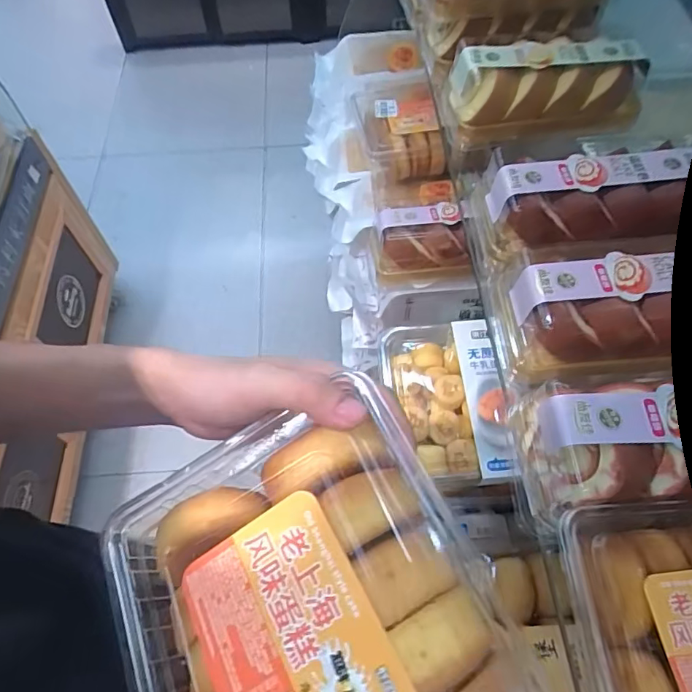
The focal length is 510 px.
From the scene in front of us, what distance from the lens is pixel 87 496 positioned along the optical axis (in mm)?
358

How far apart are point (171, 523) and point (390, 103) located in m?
0.676

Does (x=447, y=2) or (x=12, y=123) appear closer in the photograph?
(x=447, y=2)

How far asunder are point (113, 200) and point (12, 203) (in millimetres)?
695

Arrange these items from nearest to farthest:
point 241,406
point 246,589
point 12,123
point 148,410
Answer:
1. point 246,589
2. point 241,406
3. point 148,410
4. point 12,123

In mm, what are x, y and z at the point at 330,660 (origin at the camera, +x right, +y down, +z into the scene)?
(-6, 118, 192)

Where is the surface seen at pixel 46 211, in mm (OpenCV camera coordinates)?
(-705, -317, 1207)

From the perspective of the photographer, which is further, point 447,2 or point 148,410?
point 447,2

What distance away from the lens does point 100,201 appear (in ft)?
5.520

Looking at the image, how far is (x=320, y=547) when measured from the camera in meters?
0.210

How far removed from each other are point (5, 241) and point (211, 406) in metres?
0.991

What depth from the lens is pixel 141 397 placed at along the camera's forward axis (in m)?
0.276

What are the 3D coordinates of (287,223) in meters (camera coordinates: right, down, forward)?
(-0.187, -0.397, 1.654)

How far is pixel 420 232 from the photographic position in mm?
618

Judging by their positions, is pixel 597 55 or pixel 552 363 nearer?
pixel 552 363

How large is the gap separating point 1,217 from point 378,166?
78.4 centimetres

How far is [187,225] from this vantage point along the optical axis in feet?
5.597

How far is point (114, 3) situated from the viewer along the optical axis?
194.5 centimetres

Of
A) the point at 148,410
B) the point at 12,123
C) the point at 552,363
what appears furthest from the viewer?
the point at 12,123

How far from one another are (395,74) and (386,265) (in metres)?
0.443

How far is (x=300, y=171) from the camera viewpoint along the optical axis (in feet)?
5.478

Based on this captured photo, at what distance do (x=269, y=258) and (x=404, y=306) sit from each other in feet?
3.530

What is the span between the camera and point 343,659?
0.191 metres
